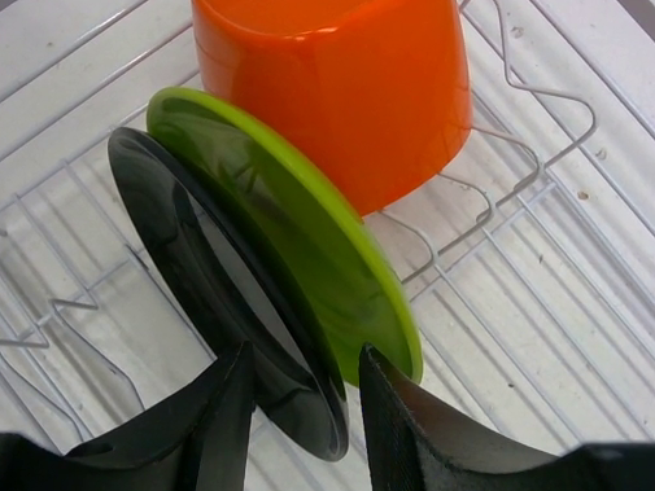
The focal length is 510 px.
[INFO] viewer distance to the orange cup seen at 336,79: 0.169 meters
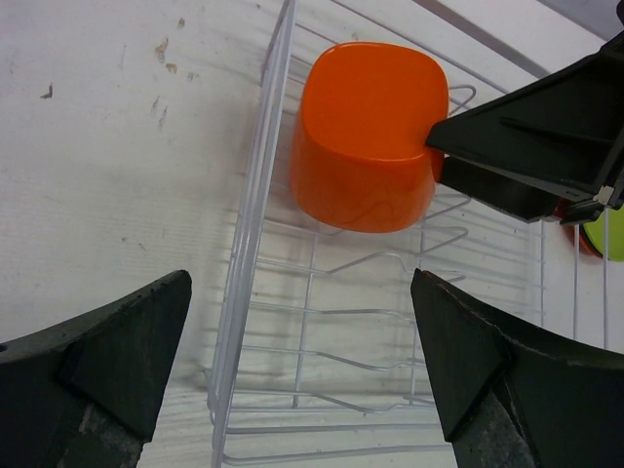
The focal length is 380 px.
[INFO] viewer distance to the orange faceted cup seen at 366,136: 0.202 meters
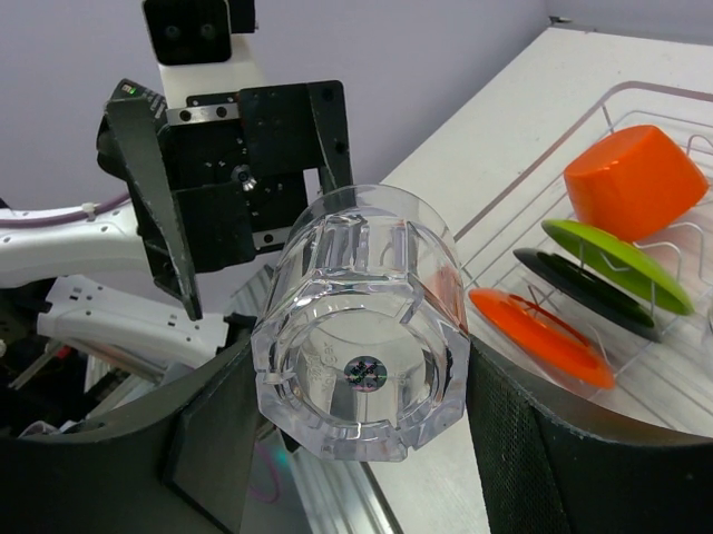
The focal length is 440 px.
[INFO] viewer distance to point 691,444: 0.040 meters
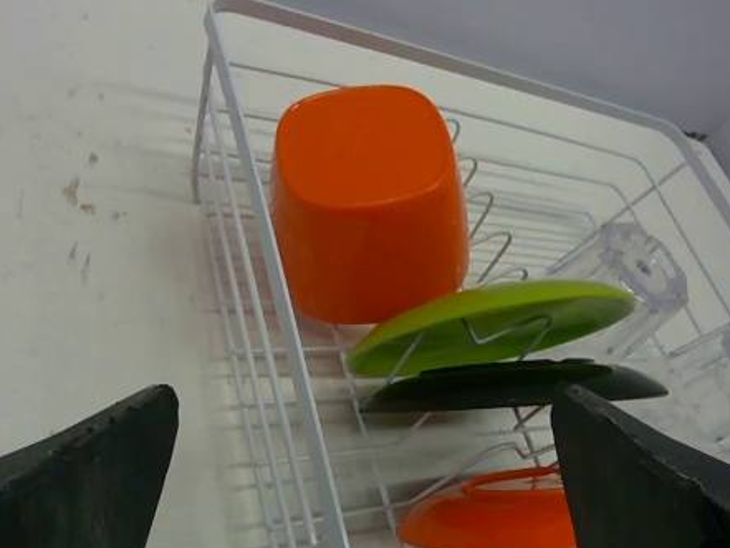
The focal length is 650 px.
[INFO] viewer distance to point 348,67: 0.571 meters
